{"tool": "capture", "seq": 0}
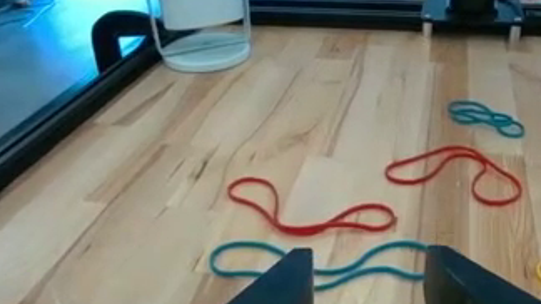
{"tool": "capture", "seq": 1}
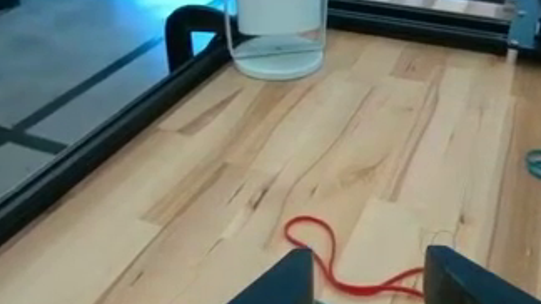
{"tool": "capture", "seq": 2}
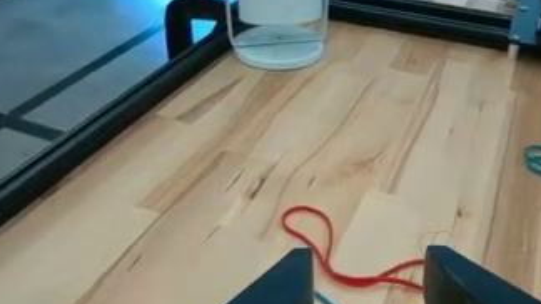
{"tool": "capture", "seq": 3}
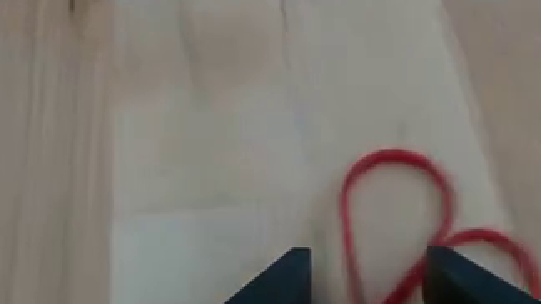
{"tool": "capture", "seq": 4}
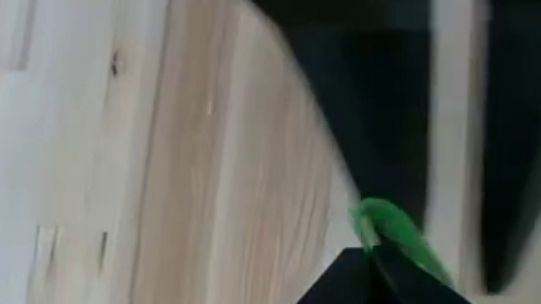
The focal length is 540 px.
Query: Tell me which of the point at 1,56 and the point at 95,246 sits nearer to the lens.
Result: the point at 95,246
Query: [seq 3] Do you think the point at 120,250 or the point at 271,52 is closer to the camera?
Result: the point at 120,250
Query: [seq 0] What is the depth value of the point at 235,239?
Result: 369 millimetres
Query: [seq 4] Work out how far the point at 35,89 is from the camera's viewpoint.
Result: 257 millimetres
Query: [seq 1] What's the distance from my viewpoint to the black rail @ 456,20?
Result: 701 millimetres
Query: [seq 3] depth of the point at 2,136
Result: 132 millimetres
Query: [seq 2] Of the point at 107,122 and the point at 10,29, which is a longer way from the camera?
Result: the point at 10,29
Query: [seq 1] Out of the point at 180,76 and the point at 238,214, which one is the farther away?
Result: the point at 180,76
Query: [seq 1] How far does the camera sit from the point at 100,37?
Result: 2907 millimetres
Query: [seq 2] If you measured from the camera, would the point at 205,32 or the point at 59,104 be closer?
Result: the point at 205,32
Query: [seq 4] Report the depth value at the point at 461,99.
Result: 168 millimetres
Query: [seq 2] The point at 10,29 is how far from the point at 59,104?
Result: 879 millimetres
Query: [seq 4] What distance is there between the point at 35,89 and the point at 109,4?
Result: 52 millimetres
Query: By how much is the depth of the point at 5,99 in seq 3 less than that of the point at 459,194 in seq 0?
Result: 253 millimetres
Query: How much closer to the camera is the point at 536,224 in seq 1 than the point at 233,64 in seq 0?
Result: 249 millimetres
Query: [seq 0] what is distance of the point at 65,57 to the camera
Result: 3137 millimetres
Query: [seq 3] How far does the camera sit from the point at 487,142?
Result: 130 millimetres
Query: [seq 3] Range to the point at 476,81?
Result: 139 millimetres
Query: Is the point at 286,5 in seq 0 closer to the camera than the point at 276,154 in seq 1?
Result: nope
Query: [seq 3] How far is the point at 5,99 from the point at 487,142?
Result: 117 millimetres
